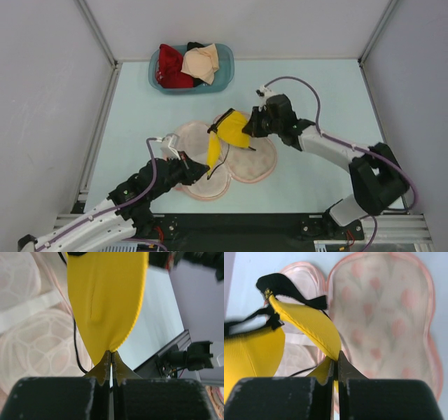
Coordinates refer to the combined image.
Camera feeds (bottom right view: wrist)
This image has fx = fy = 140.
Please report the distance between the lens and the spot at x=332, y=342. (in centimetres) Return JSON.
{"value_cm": 12.8}
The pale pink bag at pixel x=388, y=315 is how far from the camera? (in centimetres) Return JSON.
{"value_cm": 22.4}
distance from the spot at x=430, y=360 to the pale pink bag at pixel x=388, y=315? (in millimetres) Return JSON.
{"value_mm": 91}
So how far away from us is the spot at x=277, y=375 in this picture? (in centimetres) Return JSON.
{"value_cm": 34.7}
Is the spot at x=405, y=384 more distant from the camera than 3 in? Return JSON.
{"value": false}
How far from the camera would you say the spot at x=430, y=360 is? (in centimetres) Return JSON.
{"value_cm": 19.2}
